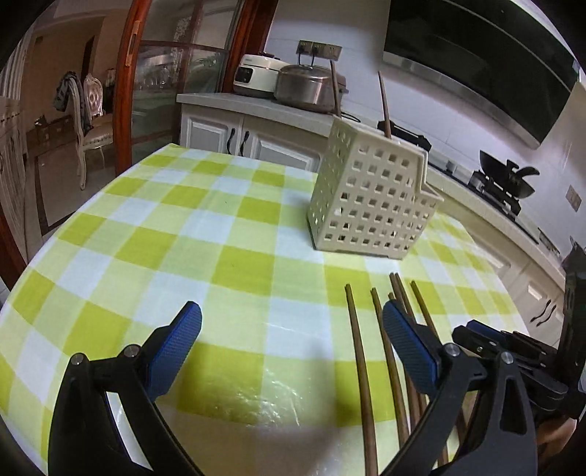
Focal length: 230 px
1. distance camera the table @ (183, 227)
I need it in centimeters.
25 cm or so.
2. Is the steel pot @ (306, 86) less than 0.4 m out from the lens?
no
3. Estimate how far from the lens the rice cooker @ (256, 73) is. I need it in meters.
Close to 0.83 m.
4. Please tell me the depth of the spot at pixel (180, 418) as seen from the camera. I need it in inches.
That's 4 in.
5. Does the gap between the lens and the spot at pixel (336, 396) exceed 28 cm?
no
